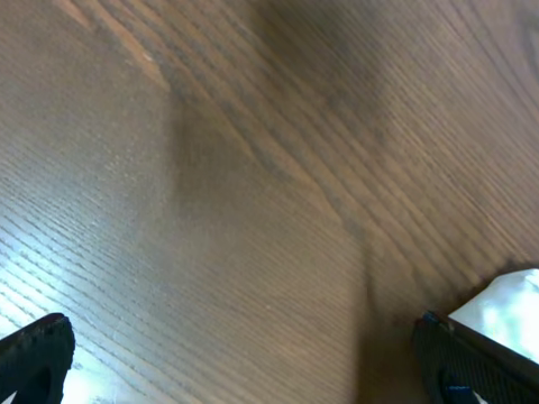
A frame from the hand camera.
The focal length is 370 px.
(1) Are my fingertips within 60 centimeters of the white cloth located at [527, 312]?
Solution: Yes
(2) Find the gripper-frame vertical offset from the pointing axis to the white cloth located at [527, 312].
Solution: Down: 15.5 centimeters
